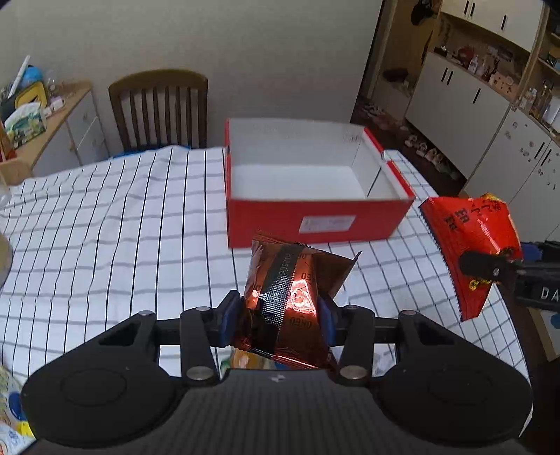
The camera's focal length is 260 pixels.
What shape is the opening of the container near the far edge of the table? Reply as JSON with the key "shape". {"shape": "rectangular"}
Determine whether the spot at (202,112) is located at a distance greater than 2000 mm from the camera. Nope.
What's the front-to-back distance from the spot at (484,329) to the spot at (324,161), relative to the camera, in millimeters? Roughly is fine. 202 mm.
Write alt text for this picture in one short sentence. A black gripper holds a shiny bag above a patterned tablecloth while another gripper holds a red bag at the right.
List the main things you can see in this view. Table, patterned cloth, open box, shiny bags, black grippers, wooden chair, cabinets
